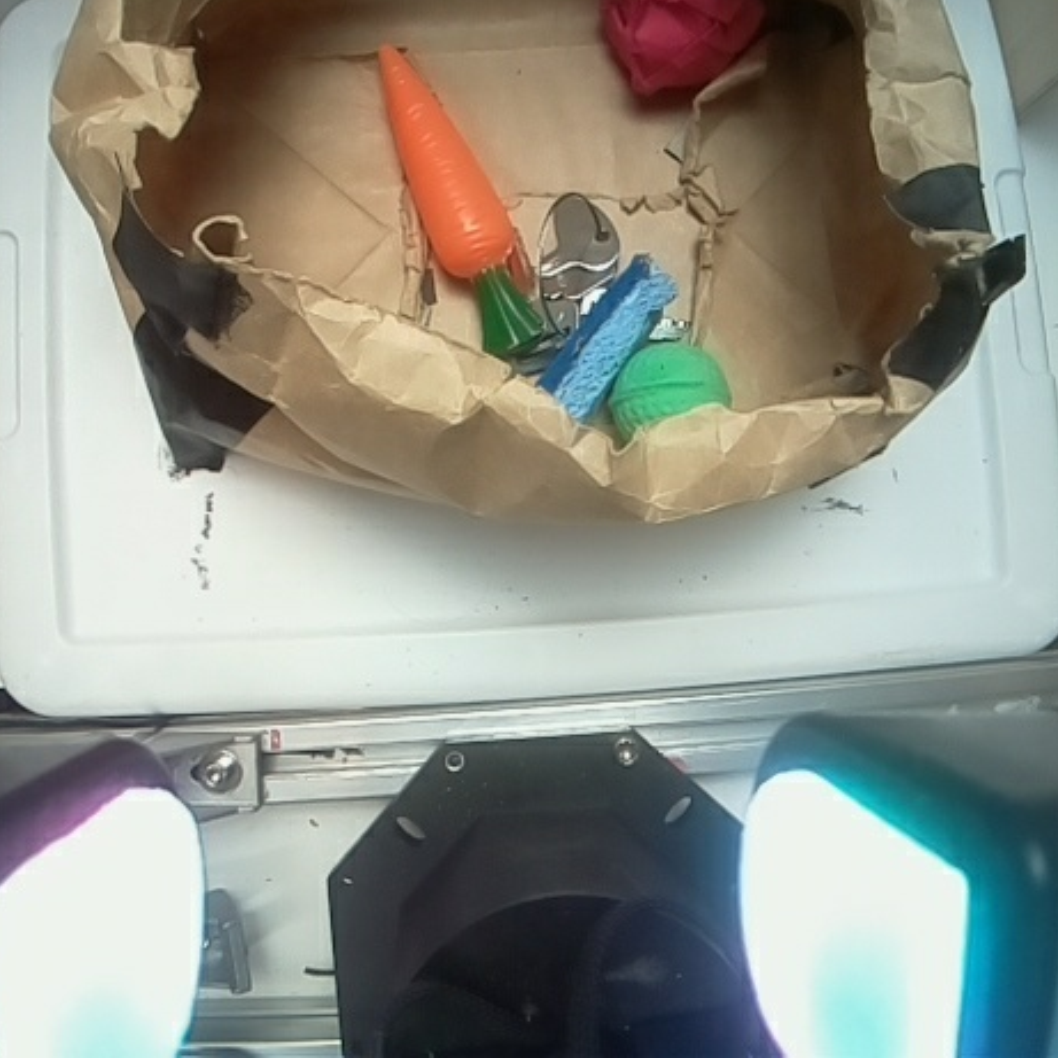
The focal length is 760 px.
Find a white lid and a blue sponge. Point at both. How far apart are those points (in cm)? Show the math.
White lid: at (508, 588), depth ≈ 29.9 cm
Blue sponge: at (611, 336), depth ≈ 25.4 cm
Offset in the image plane ≈ 9.4 cm
Depth offset = 29.9 - 25.4 = 4.5 cm
Straight-line distance = sqrt(offset in the image plane^2 + depth offset^2) = sqrt(9.4^2 + 4.5^2) = 10.4 cm
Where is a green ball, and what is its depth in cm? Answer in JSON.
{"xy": [668, 384], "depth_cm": 24.6}
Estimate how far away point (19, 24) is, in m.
0.309
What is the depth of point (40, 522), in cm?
30.2
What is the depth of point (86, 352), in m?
0.307
